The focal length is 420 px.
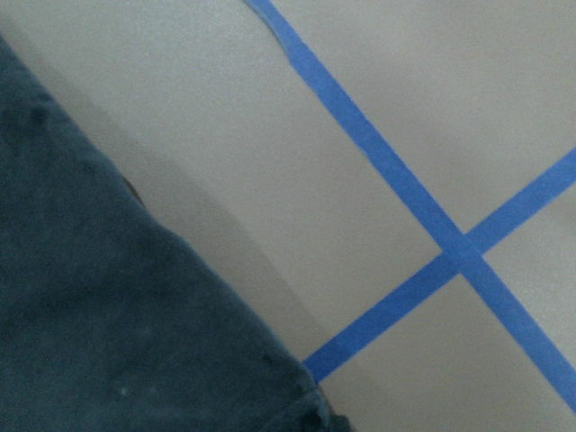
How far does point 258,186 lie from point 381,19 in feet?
0.28

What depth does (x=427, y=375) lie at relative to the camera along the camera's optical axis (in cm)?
15.6

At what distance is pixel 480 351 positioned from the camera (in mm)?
155

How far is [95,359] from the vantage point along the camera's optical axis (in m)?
0.16

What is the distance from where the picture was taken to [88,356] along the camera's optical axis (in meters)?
0.16

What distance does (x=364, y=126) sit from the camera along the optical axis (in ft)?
0.54

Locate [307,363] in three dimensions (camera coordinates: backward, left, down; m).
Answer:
(-0.160, -0.007, 0.057)

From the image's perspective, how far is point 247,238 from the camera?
6.51 inches

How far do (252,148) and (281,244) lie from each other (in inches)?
1.59

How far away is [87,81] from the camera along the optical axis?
0.18m

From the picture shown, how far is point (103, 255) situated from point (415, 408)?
13.1cm

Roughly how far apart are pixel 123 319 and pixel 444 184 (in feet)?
0.44

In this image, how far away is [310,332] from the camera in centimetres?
16.1

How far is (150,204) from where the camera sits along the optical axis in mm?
170

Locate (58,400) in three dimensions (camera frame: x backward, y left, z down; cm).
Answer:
(-15.8, 8.8, 7.1)

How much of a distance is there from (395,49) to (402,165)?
0.155 feet

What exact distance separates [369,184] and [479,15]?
8.1 centimetres

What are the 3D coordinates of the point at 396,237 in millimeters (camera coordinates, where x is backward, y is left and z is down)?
(-161, -42, 9)

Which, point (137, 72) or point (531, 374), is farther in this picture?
point (137, 72)
